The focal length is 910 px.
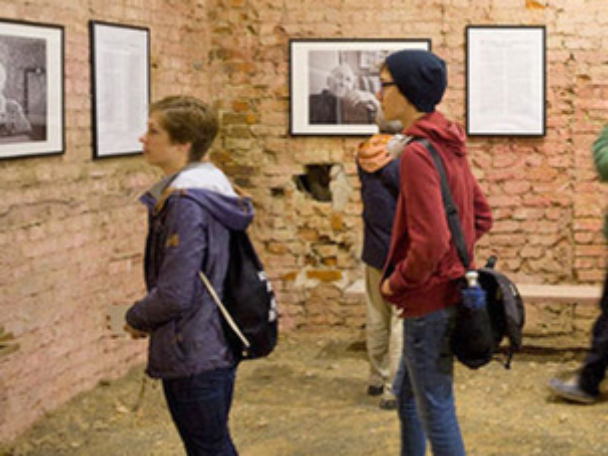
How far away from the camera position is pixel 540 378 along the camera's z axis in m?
6.21

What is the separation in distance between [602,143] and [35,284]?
11.0ft

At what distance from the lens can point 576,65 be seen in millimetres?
6716

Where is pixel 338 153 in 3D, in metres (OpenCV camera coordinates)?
(0.27, -0.58, 7.01)

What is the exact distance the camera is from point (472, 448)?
15.9ft

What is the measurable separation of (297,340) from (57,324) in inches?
87.1

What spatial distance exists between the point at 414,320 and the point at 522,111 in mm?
3803

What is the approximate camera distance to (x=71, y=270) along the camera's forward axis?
5.54 meters

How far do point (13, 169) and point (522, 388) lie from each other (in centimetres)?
344

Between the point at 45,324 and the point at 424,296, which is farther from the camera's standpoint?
the point at 45,324

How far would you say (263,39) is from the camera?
699 cm

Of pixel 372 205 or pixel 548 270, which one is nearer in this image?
pixel 372 205

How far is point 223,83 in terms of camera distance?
709 cm

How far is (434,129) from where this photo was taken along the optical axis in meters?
3.29

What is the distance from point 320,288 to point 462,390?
66.0 inches

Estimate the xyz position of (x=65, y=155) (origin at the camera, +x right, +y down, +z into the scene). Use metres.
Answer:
(-1.40, -0.43, 5.41)

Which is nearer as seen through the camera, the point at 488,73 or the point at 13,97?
the point at 13,97

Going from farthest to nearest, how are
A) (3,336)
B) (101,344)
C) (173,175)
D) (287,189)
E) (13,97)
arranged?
(287,189), (101,344), (13,97), (3,336), (173,175)

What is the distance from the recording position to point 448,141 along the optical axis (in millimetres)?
3332

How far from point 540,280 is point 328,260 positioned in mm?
1657

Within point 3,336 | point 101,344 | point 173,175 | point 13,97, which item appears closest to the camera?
point 173,175

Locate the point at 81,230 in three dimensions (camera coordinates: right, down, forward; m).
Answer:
(-1.34, 0.00, 5.62)

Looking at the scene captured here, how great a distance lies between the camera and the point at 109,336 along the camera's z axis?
239 inches
